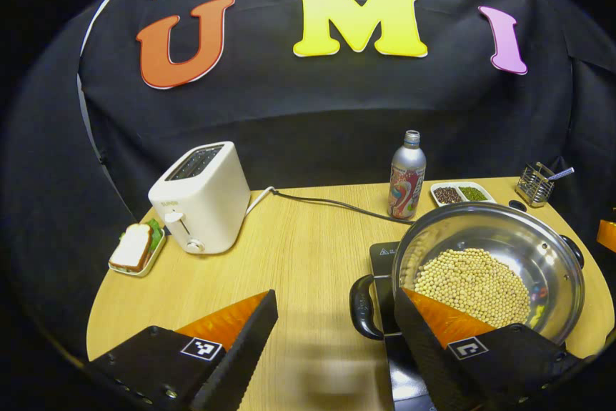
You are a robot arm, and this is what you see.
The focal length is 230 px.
### Does the width of the metal bottle exceed 3 cm? Write 1 for yes and 0 for no.
1

### Find the depth of the white toaster.
28.3 cm.

### Guess how far the steel pot is from the lens.
26.4 cm.

